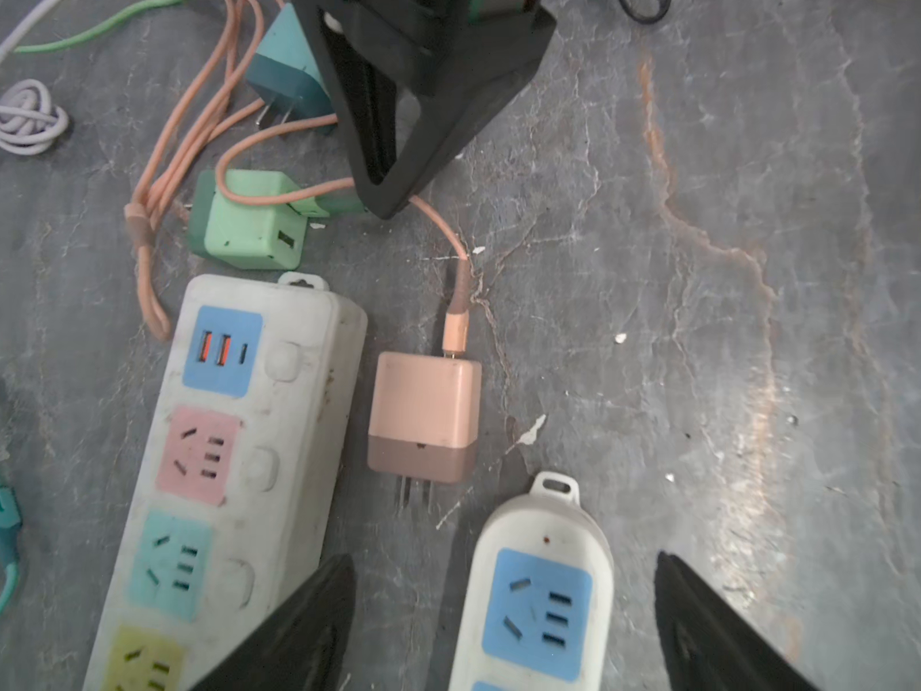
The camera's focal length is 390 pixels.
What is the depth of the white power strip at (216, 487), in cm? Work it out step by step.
Actual span: about 8.2 cm
Opposite edges: (140, 467), (327, 516)
Span in pixels = sqrt((327 - 140)^2 + (516 - 467)^2) = 193 px
Distance from the camera = focal length * actual span / span in pixels = 390 * 8.2 / 193 = 16.6 cm
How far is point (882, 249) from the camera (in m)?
0.158
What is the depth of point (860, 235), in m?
0.161
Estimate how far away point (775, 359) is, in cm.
15.9
